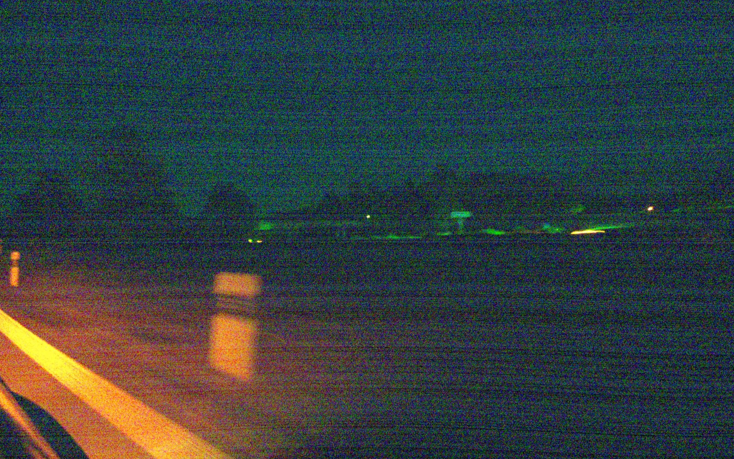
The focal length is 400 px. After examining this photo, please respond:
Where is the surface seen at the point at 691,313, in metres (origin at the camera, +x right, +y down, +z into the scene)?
(5.48, 1.37, 6.72)

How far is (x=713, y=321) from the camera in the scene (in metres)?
5.94

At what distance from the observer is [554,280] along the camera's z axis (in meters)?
11.6

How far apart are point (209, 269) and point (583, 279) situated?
16572 millimetres

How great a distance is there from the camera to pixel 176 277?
50.7 ft

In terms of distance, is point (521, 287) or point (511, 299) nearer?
point (511, 299)

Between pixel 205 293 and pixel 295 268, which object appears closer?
pixel 205 293

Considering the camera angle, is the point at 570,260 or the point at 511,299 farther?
the point at 570,260

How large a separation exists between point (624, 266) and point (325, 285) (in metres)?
11.0

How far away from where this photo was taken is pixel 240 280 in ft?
45.5

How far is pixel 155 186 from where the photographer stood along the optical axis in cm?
3587

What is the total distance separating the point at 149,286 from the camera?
1230cm

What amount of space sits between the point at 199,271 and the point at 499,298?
48.3 feet

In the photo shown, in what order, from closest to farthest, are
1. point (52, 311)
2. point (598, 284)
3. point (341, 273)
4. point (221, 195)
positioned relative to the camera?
point (52, 311) → point (598, 284) → point (341, 273) → point (221, 195)

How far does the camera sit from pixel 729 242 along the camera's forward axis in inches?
833

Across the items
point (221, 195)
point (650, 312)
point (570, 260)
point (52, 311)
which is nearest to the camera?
point (650, 312)

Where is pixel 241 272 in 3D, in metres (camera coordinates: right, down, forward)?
(-5.83, 1.96, 18.43)

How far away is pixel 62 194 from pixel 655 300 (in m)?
83.7

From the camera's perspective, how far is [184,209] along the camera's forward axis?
36864mm

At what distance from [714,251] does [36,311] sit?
25.8 meters

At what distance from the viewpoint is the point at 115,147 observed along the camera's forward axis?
118 feet

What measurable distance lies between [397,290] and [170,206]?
32397mm

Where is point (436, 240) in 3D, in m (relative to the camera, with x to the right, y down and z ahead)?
(8.17, 1.25, 46.27)
